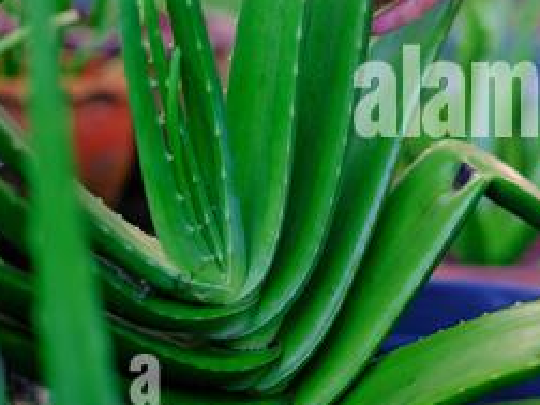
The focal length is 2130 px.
Measured in 3D, the distance from the aloe vera plant seen at 517,151 to the thick succulent leaf seen at 354,206 is 2 feet.
Measured in 3D, the distance from pixel 206,318 to pixel 56,236 is 1 foot.
From where the picture was taken, the green leaf seen at 416,260 is about 4 feet away.
Measured from the camera, pixel 56,236 is 3 feet away.
Between the thick succulent leaf seen at 354,206 and the aloe vera plant seen at 517,151, the one lying at greater depth is the aloe vera plant.
The range from the camera to pixel 206,318 is 4 feet.
The image puts pixel 352,328 at a depth of 4 feet.
In this image, the depth of pixel 331,61 is roughly 4 feet.
